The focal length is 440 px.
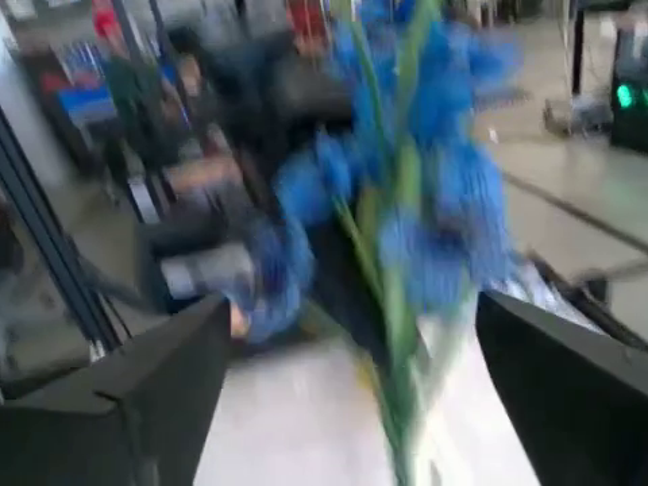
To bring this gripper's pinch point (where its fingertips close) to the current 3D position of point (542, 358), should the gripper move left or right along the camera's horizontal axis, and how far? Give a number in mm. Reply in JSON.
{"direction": "right", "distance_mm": 34}

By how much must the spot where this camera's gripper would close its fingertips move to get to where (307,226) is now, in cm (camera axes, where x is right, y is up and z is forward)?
(-1.4, 2.6, 9.1)

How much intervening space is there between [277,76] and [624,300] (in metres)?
2.081

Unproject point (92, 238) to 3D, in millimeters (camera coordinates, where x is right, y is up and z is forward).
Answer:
(-1925, 40, 3556)

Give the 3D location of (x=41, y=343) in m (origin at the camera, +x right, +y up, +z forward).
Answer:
(-1.626, -0.578, 2.442)

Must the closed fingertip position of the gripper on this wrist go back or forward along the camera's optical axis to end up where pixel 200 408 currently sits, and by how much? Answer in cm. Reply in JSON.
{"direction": "back", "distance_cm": 2.3}

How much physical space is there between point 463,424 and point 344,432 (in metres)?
0.150

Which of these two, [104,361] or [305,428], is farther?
[305,428]

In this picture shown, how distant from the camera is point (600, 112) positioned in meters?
3.414

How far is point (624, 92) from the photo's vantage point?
9.907 ft

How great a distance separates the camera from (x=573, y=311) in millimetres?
676

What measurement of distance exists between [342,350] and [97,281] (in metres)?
0.390

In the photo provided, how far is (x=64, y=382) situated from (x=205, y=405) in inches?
1.29

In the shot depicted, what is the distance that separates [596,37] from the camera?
3752 millimetres

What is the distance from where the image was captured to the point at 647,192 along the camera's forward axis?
256.9cm

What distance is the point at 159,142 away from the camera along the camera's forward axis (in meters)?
2.187

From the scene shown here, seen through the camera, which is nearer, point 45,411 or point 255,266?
point 45,411

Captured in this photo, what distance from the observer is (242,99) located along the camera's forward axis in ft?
0.827

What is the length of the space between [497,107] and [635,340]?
4582 mm

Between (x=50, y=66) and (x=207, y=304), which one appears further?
(x=50, y=66)

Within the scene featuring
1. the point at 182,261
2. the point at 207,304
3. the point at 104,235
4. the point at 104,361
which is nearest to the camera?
the point at 104,361

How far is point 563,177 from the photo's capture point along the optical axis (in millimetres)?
2940

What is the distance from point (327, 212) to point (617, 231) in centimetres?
257.2

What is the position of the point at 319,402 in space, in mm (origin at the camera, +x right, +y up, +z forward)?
(-7, -228, 628)

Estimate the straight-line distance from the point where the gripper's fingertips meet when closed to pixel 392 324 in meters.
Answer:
0.079

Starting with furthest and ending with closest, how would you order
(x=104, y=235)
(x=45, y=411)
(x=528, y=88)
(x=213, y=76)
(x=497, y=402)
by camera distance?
1. (x=528, y=88)
2. (x=104, y=235)
3. (x=497, y=402)
4. (x=213, y=76)
5. (x=45, y=411)

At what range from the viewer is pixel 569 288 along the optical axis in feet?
2.297
